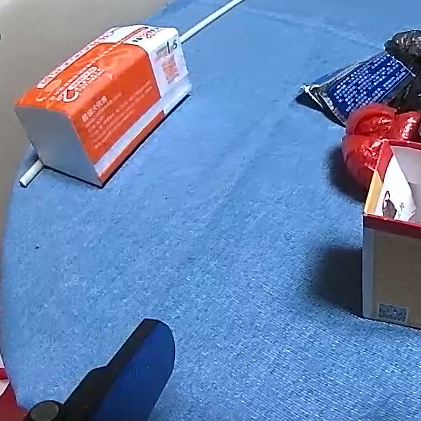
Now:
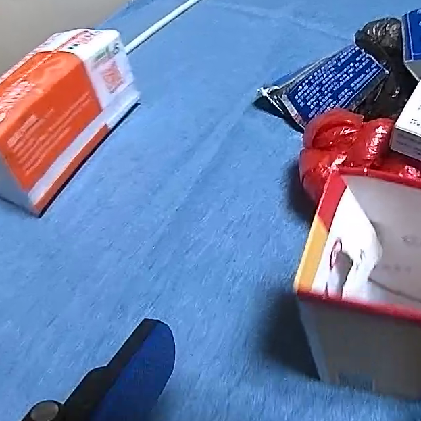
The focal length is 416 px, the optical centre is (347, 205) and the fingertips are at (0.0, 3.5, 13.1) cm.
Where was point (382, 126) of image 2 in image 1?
[412, 117]
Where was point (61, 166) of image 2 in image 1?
[123, 144]
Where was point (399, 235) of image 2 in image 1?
out of view
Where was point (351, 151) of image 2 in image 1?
[387, 136]
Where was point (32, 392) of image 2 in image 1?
[99, 337]
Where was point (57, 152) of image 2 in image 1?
[121, 131]
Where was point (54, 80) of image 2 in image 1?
[122, 67]
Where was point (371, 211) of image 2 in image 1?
[409, 174]
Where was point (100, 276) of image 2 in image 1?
[166, 236]
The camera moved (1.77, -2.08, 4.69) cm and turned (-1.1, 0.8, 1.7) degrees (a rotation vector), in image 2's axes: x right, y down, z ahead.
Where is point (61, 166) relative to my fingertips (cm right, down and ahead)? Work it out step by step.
In image 1: (123, 144)
Lens distortion: too large to triangulate
Depth by eye ≈ 23.2 cm
Right of the camera ≈ -19.4 cm
Down from the camera ≈ -2.6 cm
Offset = (right, down, depth) − fingertips = (-19.4, -2.6, 23.2) − (0.0, 3.5, 13.1) = (-19.4, -6.1, 10.1) cm
Between the fingers? no
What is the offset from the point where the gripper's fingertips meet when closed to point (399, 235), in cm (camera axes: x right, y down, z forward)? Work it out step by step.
In image 1: out of view, so can't triangulate
Depth by eye ≈ 14.5 cm
Right of the camera = (x − centre x) × depth / focal length = (399 − 347) × 14.5 / 416 = 1.8 cm
Down from the camera = (y − centre y) × depth / focal length = (235 − 205) × 14.5 / 416 = 1.0 cm
Offset = (right, down, depth) − fingertips = (1.8, 1.0, 14.5) − (0.0, 3.5, 13.1) = (1.8, -2.5, 1.4) cm
Between the fingers? no
